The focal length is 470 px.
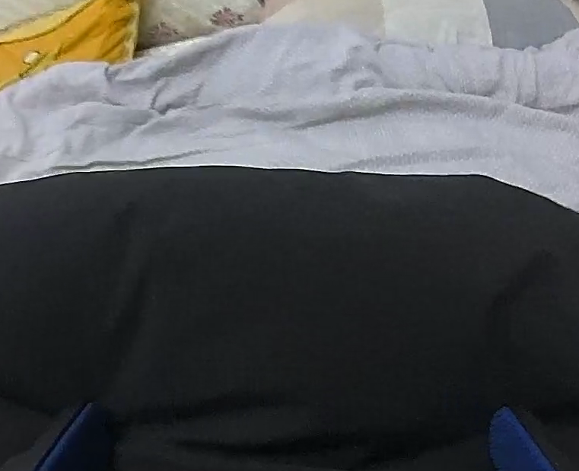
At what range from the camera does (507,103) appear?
47.8 cm

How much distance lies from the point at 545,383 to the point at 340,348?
58mm

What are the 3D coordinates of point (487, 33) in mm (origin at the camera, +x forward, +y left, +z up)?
(636, -306, 322)

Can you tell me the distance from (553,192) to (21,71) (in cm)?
106.2

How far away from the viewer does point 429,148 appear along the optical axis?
1.464ft

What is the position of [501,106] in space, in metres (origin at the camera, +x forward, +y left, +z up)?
(0.475, -0.237, 0.149)

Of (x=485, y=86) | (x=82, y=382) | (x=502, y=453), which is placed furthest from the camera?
(x=485, y=86)

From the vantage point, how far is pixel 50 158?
53.6 centimetres

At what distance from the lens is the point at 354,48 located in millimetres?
558

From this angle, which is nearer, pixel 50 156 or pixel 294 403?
pixel 294 403

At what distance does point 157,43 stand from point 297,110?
0.720 meters

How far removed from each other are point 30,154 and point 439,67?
547mm

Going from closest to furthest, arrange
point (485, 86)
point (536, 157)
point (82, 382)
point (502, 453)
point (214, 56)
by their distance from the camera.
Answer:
point (502, 453) < point (82, 382) < point (536, 157) < point (485, 86) < point (214, 56)

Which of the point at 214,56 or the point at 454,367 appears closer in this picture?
the point at 454,367

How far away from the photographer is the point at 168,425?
11.3cm

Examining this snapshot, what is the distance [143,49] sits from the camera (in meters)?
1.076

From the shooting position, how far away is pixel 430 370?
11.1 cm

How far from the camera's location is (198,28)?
104.5cm

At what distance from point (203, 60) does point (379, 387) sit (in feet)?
1.894

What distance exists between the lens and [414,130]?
0.471 metres

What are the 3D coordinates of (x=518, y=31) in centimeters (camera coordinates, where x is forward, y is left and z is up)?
(62.4, -35.8, 32.9)

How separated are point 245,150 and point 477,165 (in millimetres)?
245

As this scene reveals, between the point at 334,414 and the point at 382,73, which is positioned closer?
the point at 334,414
